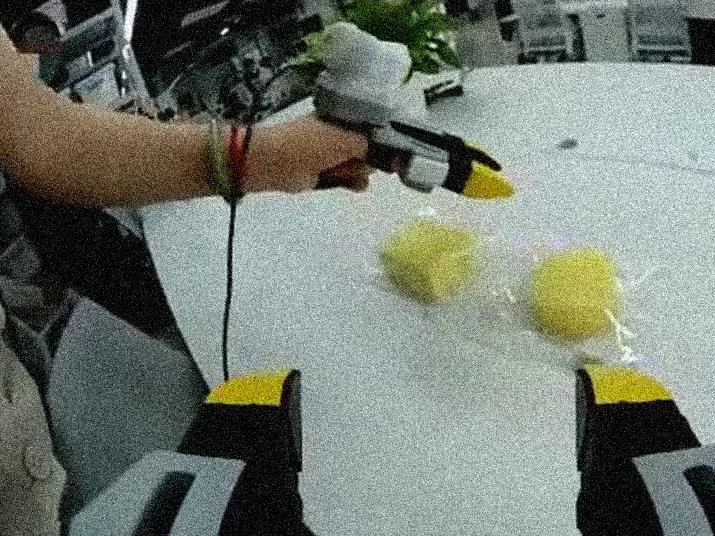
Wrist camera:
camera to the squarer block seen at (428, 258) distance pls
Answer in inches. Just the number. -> 14.4
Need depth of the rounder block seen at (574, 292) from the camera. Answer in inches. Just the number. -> 10.2
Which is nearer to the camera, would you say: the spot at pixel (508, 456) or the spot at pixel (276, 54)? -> spot at pixel (508, 456)
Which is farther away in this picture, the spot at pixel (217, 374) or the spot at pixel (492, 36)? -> spot at pixel (492, 36)
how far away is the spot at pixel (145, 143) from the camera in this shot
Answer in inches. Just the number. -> 11.0
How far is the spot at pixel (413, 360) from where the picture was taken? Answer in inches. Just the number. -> 12.9
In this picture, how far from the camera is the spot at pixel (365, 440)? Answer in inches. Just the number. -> 11.2
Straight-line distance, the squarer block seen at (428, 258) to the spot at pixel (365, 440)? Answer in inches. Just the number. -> 7.2
